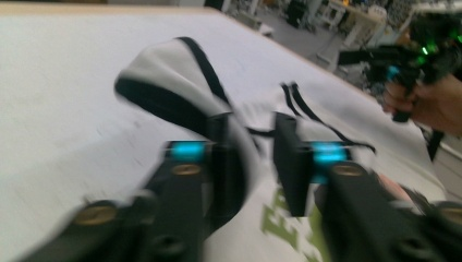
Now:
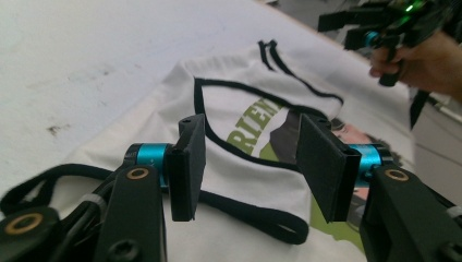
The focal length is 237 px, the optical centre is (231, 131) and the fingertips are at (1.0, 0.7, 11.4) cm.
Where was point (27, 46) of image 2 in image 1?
[53, 94]
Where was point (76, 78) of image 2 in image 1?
[106, 131]
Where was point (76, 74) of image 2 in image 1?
[106, 127]
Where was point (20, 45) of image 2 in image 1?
[45, 93]
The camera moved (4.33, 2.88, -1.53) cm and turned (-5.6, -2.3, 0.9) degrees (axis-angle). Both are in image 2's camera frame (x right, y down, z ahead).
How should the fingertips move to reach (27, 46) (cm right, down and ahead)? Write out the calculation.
Same point in image 1: (53, 94)
Lens distortion: small
With the camera's turn undone = (53, 94) rotated by (5.6, 2.3, -0.9) degrees = (63, 74)
Disparity in x = 63 - 27 = 36 px
Pixels from centre = 63 - 231 = -168 px
Depth = (focal length × move right - pixels from centre × move ahead) / disparity = (237 × 4.33 - (-168) × (-1.53)) / 36 = (1026.21 - 257.04) / 36 = 769.17 / 36 = 21.4 cm
Right of the camera = (x - centre x) × depth / focal length = (27 - 231) × 21.4 / 237 = -18.4 cm
Down from the camera = (y - centre y) × depth / focal length = (46 - 131) × 21.4 / 237 = -7.7 cm
From the fingertips = (right, down, depth) - fingertips = (-18.4, -7.7, 21.4) - (1.0, 0.7, 11.4) = (-19.4, -8.4, 10.0) cm
Between the fingers? no
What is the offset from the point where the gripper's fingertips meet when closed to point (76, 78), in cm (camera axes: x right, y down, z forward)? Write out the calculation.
Same point in image 1: (106, 131)
Lens distortion: small
With the camera's turn undone = (106, 131) rotated by (5.6, 2.3, -0.9) degrees = (117, 110)
Disparity in x = 117 - 76 = 41 px
Pixels from centre = 117 - 231 = -114 px
Depth = (focal length × move right - pixels from centre × move ahead) / disparity = (237 × 4.33 - (-114) × (-1.53)) / 41 = (1026.21 - 174.42) / 41 = 851.79 / 41 = 20.8 cm
Right of the camera = (x - centre x) × depth / focal length = (76 - 231) × 20.8 / 237 = -13.6 cm
Down from the camera = (y - centre y) × depth / focal length = (78 - 131) × 20.8 / 237 = -4.7 cm
From the fingertips = (right, down, depth) - fingertips = (-13.6, -4.7, 20.8) - (1.0, 0.7, 11.4) = (-14.6, -5.4, 9.4) cm
Between the fingers? no
